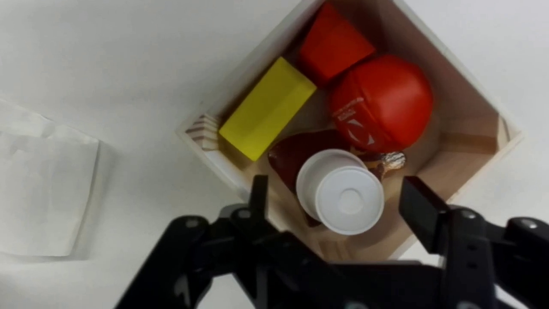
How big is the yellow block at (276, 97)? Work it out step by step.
Physical size ≈ 6.0 cm
Opposite edges: (236, 147), (298, 71)
Size in the image = √((298 − 236)² + (147 − 71)²) = 98 px
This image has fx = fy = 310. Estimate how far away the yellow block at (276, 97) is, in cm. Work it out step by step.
Depth = focal length × physical size / size in the image = 310 × 6.0 / 98 = 19.0 cm
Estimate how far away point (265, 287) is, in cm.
10.1
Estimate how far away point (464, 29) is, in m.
0.22
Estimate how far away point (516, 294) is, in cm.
11.2
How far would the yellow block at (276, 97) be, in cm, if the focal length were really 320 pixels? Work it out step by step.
Depth = focal length × physical size / size in the image = 320 × 6.0 / 98 = 19.6 cm
